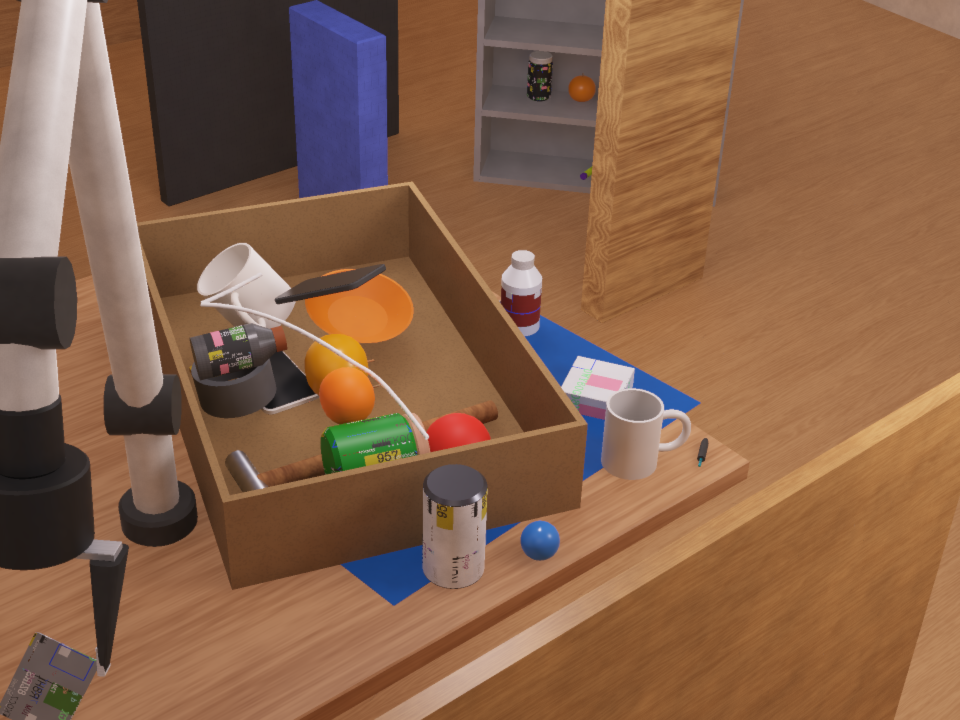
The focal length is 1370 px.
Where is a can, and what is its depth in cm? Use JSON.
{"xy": [454, 526], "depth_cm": 139.1}
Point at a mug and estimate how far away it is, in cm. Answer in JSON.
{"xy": [637, 433], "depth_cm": 156.4}
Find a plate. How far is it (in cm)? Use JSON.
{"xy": [364, 310], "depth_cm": 180.7}
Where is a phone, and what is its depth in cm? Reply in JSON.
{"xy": [330, 284], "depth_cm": 170.7}
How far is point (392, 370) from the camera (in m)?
1.767
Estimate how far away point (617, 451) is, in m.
1.586
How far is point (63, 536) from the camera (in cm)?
96.7
